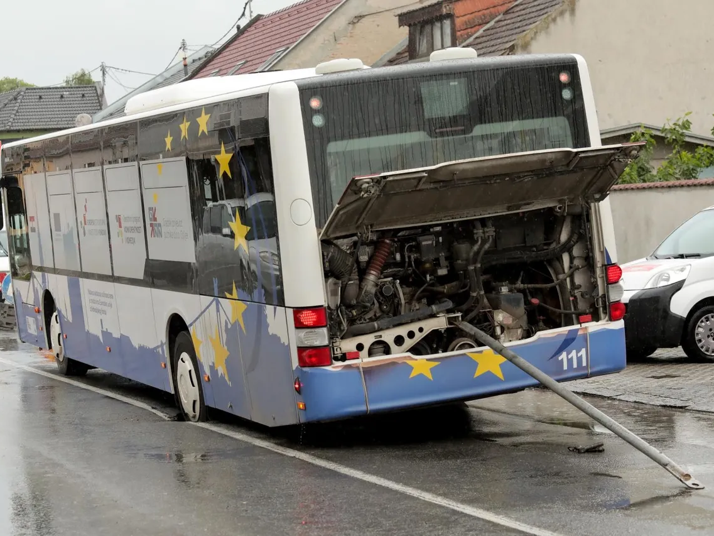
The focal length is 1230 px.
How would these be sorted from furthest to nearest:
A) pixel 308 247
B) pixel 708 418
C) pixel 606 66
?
pixel 606 66 > pixel 708 418 > pixel 308 247

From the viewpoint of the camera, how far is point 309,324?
896 centimetres

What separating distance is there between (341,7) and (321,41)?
3.26ft

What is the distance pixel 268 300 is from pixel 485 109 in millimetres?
2256

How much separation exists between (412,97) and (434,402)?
92.1 inches

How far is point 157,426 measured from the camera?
1133 cm

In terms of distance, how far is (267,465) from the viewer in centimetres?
904

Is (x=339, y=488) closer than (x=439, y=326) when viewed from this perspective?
Yes

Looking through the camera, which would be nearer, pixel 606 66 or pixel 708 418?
pixel 708 418

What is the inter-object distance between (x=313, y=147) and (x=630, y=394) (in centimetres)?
477

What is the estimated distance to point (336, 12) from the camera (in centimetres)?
3177

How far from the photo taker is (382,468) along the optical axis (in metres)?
8.74

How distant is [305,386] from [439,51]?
308 cm

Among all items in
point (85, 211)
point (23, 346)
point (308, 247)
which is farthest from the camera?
point (23, 346)

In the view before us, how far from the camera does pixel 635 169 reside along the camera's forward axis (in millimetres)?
21511

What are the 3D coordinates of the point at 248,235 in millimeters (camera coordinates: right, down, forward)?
(-851, -256, 9616)

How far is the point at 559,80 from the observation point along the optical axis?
9.81 meters

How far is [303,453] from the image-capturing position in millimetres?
9558

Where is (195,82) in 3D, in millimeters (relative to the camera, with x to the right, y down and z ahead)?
(-1594, -1830, 12129)

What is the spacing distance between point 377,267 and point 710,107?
1862 cm

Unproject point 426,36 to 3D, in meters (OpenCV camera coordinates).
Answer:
(1.59, -5.28, 28.00)

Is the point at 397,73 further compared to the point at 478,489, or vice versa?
the point at 397,73

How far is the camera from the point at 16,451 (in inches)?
401
